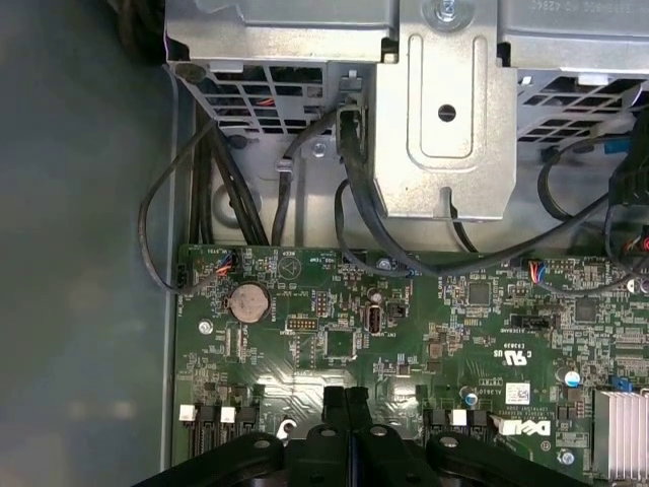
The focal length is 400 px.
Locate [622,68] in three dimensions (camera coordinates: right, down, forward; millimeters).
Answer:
(105, -63, 139)

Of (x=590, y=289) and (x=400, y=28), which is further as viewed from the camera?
(x=590, y=289)

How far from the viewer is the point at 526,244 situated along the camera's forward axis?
0.206m

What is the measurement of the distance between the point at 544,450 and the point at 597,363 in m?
0.055

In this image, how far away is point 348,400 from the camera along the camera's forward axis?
0.143 m

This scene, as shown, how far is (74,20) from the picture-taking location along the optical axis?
0.128m

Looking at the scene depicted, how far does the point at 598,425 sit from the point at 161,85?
0.928 feet

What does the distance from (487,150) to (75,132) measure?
13.7cm

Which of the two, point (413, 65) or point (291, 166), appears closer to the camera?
point (413, 65)

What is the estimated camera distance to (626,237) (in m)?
0.219

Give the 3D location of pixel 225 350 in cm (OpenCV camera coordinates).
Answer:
(-5.2, 5.5, 21.5)

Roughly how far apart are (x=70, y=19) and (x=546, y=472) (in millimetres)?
185

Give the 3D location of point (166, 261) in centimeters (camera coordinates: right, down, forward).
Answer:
(-8.0, 0.7, 20.8)

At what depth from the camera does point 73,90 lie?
12.9cm

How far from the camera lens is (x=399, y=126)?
13.5 centimetres

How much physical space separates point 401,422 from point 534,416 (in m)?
0.072

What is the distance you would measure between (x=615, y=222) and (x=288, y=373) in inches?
7.78

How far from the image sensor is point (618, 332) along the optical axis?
215 mm

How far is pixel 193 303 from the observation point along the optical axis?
21.6 cm

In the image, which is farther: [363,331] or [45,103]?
[363,331]

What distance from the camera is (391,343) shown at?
0.215 meters
